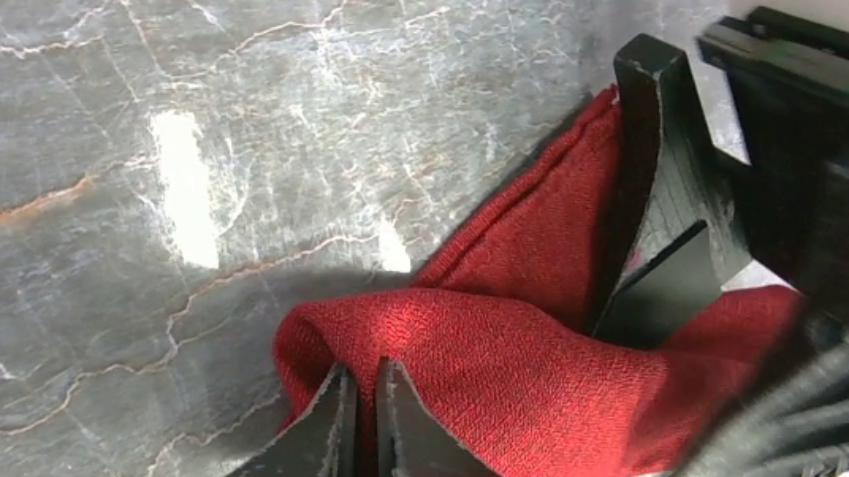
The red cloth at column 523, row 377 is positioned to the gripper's right.
